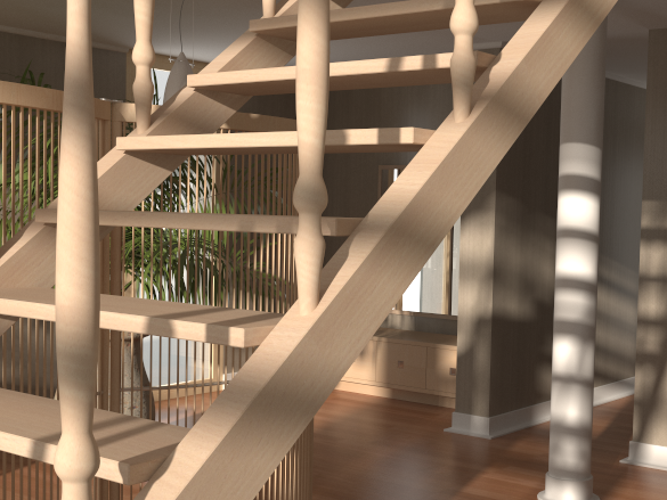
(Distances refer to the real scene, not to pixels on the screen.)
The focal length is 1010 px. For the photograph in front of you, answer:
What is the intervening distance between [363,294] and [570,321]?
10.5ft

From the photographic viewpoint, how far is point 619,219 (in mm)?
7421

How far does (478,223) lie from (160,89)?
247cm

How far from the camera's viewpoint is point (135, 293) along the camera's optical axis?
23.0 feet

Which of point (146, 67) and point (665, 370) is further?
point (665, 370)

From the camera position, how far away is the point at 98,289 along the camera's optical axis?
128 cm

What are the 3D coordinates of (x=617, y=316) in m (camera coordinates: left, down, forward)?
(-2.14, 0.50, 7.47)

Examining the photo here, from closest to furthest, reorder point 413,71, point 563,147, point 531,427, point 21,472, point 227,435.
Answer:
point 227,435 → point 413,71 → point 21,472 → point 563,147 → point 531,427

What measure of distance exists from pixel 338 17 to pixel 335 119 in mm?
5804

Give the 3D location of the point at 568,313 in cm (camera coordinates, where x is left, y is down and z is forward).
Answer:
(-110, 30, 466)

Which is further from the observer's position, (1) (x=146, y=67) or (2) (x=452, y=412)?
(2) (x=452, y=412)

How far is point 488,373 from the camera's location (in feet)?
20.1

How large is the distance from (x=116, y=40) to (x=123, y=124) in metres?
3.97

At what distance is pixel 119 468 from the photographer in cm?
142

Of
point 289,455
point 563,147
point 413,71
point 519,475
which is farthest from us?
point 519,475

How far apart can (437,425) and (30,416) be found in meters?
4.95

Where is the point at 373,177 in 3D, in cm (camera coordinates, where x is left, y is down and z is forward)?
(-32, -58, 806)

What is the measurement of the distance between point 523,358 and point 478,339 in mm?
445

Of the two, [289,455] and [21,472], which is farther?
[289,455]

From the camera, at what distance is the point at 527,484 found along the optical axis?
16.5ft

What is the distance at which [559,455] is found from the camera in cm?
470

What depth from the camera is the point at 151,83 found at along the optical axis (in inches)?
98.5

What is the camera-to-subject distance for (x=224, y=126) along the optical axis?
2.91m
